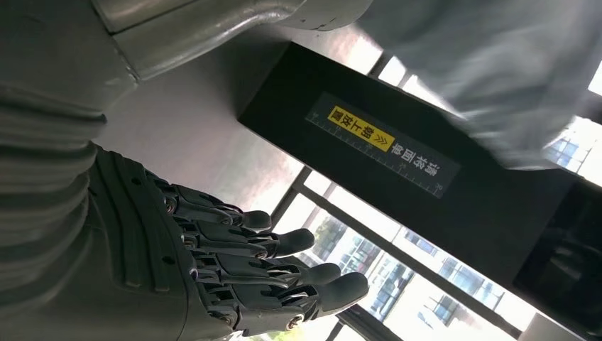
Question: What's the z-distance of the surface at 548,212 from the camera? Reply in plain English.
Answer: The surface at 548,212 appears at a camera distance of 327 millimeters.

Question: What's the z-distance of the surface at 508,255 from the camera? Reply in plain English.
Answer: The surface at 508,255 appears at a camera distance of 329 millimeters.

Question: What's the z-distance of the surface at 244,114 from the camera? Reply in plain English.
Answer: The surface at 244,114 appears at a camera distance of 448 millimeters.

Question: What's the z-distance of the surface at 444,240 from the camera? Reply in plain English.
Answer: The surface at 444,240 appears at a camera distance of 348 millimeters.

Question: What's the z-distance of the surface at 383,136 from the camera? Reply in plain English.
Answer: The surface at 383,136 appears at a camera distance of 388 millimeters.

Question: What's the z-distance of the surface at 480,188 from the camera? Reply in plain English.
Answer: The surface at 480,188 appears at a camera distance of 348 millimeters.

